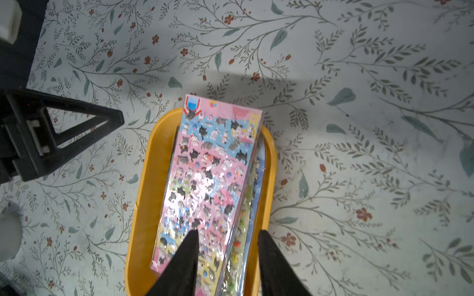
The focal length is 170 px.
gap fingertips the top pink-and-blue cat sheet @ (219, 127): 114 mm
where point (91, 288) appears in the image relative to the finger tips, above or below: below
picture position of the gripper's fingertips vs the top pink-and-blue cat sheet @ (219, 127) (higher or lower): lower
